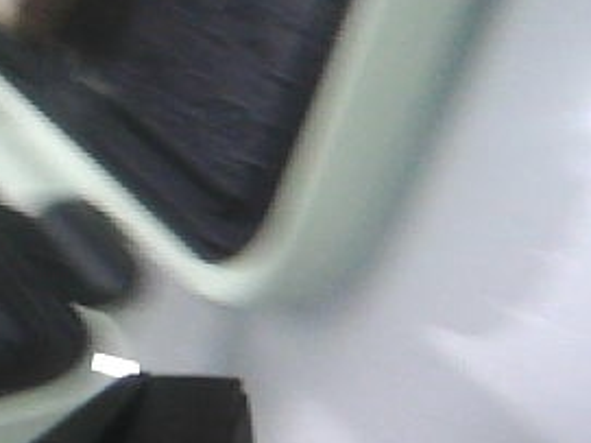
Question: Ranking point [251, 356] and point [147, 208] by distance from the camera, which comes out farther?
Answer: point [251, 356]

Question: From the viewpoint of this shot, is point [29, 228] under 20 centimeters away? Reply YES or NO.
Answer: NO

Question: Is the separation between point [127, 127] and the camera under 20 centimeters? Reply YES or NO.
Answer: NO

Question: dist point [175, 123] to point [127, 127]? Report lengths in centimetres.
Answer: 2.4 centimeters

